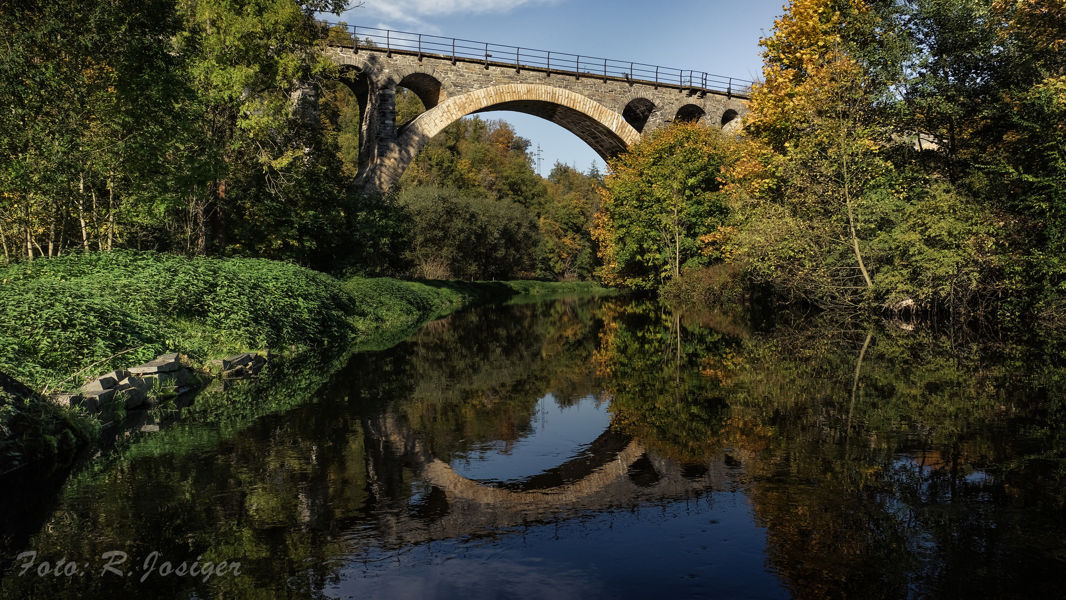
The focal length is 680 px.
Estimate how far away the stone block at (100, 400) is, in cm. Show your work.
Endpoints: (85, 396), (115, 392)
Physical size ≈ 34.6 cm
Size in the image = √((115 − 85)² + (396 − 392)²) = 30 px
Distance from the camera = focal length × physical size / size in the image = 680 × 34.6 / 30 = 784.3 cm
